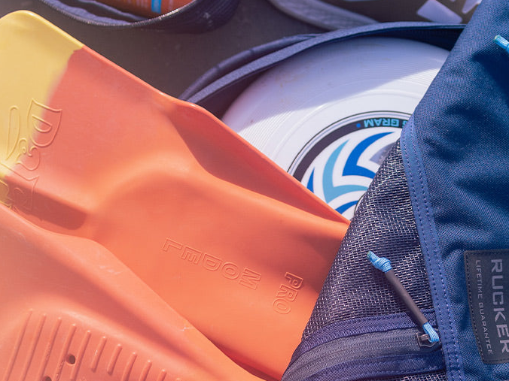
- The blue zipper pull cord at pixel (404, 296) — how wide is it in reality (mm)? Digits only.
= 6
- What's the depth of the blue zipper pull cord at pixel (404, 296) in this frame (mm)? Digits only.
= 485
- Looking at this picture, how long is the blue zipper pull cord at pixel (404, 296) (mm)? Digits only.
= 64
